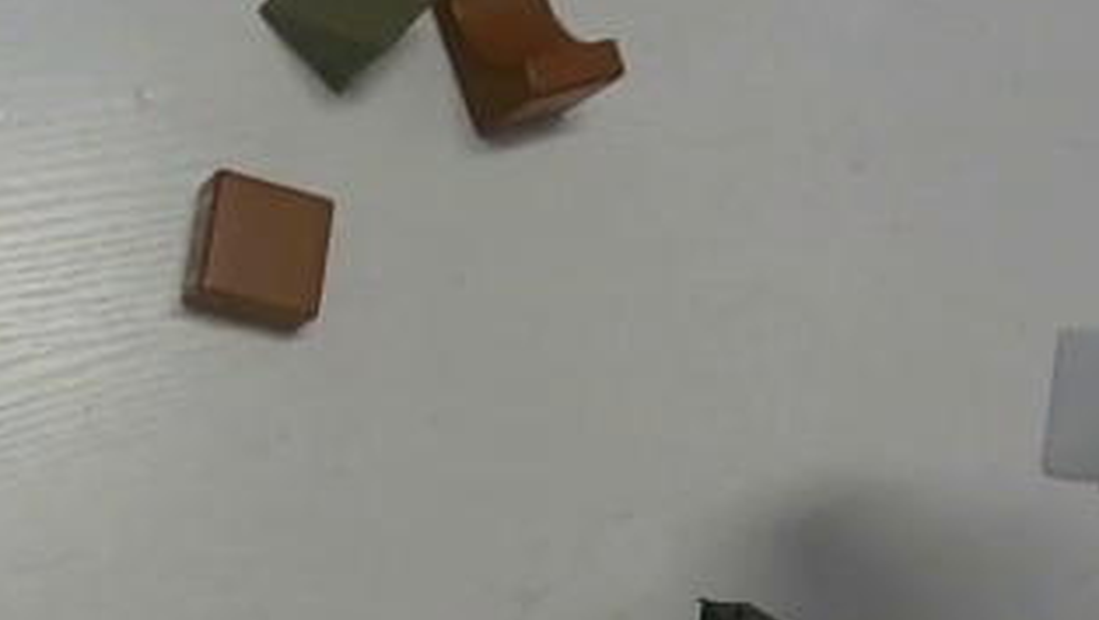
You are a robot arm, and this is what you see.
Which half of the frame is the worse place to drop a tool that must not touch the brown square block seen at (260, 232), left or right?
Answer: left
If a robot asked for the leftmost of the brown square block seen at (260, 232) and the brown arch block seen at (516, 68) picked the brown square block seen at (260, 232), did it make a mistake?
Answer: no
